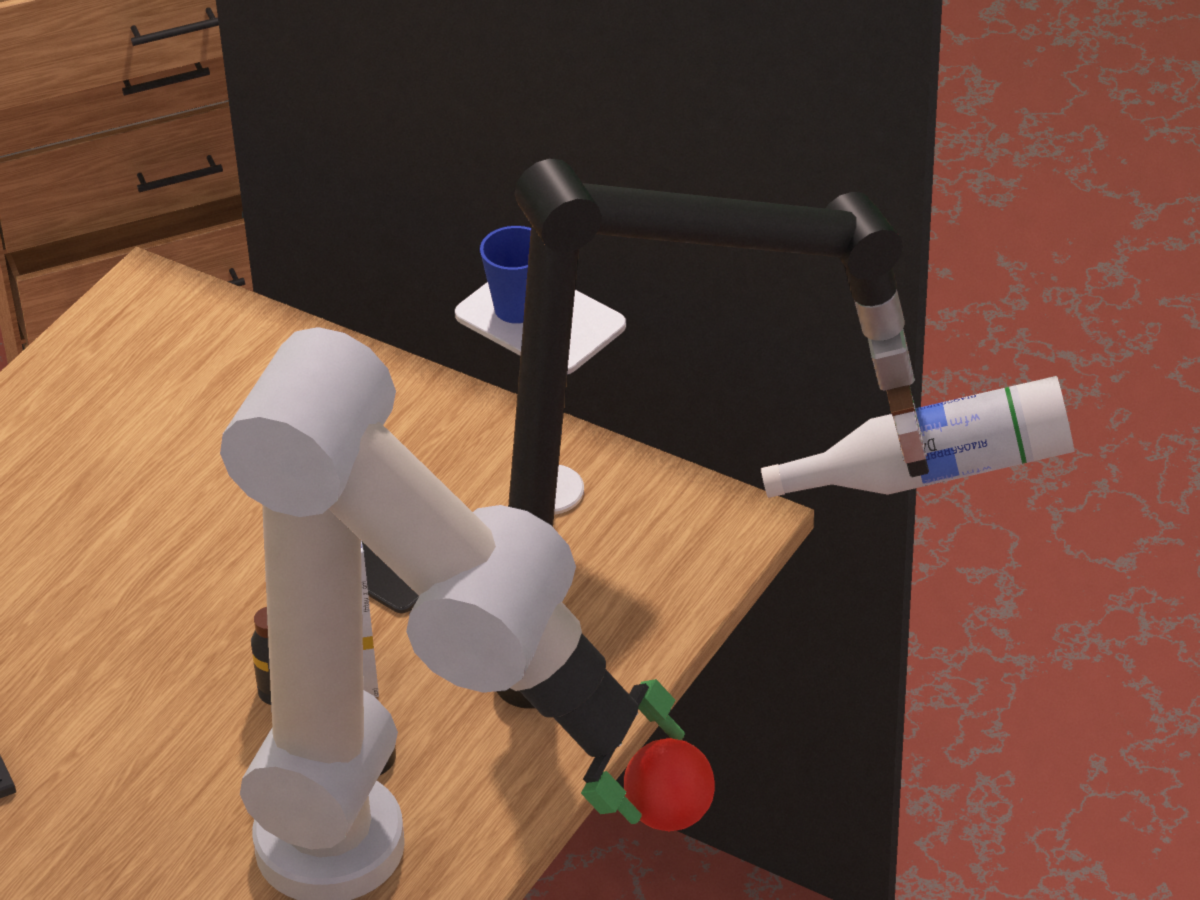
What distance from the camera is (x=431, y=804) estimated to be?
311.3 centimetres

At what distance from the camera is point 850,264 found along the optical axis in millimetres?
3005

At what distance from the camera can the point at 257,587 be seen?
3330 millimetres

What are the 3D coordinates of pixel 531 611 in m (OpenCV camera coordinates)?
(-0.056, 0.132, 2.694)

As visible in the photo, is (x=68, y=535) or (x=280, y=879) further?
(x=68, y=535)

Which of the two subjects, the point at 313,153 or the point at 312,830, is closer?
the point at 312,830

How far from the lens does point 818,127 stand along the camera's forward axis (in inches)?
131.82

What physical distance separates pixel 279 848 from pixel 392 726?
15.7 cm

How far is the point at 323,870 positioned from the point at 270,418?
0.56 meters

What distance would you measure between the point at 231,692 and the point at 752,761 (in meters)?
1.01

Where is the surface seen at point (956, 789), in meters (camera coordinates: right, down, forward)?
(0.462, 0.440, 4.278)

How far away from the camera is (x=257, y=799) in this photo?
296.7 cm

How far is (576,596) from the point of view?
3.31 meters

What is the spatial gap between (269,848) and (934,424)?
2.485 feet

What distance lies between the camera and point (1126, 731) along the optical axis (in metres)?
4.34

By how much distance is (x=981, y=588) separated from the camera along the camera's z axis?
14.904 ft

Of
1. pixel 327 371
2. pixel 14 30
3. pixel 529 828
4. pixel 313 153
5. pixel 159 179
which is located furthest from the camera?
pixel 159 179
